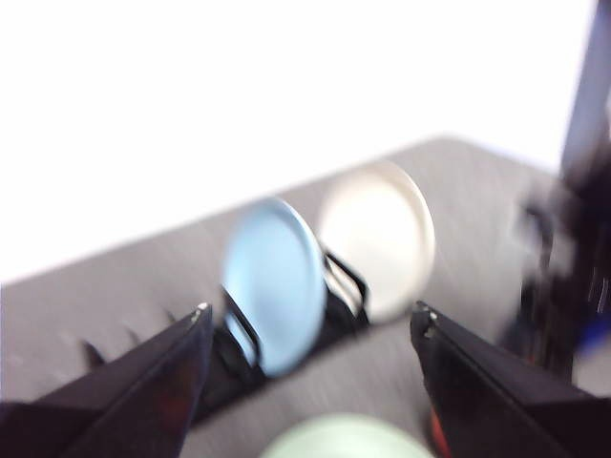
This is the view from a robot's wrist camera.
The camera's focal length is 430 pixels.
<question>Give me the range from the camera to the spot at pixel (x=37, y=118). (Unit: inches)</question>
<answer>around 25.6 inches</answer>
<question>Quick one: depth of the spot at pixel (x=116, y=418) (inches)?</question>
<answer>around 3.1 inches</answer>
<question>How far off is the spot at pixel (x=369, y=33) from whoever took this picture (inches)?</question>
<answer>around 35.2 inches</answer>
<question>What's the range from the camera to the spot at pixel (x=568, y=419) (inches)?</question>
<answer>around 2.6 inches</answer>
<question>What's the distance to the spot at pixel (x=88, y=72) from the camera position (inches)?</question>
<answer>around 25.9 inches</answer>
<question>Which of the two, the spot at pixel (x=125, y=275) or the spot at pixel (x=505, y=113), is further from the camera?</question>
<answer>the spot at pixel (x=505, y=113)</answer>
